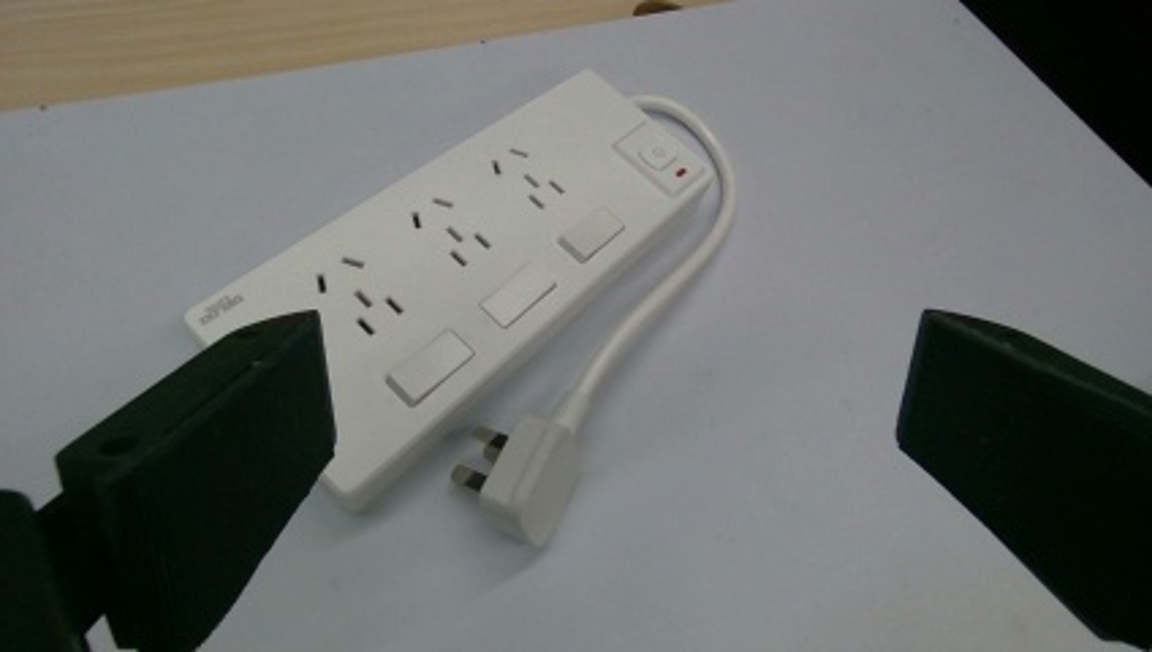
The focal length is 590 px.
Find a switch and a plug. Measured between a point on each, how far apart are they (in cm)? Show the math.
Switch: pixel (438, 359), depth ≈ 20.5 cm
Plug: pixel (525, 487), depth ≈ 18.3 cm
Offset in the image plane ≈ 5.0 cm
Depth offset = 20.5 - 18.3 = 2.2 cm
Total distance = √(offset in the image plane² + depth offset²) = √(5.0² + 2.2²) = 5.5 cm
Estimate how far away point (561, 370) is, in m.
0.239
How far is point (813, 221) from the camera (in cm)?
31.0
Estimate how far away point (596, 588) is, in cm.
20.6
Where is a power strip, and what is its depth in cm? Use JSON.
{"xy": [449, 273], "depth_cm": 22.2}
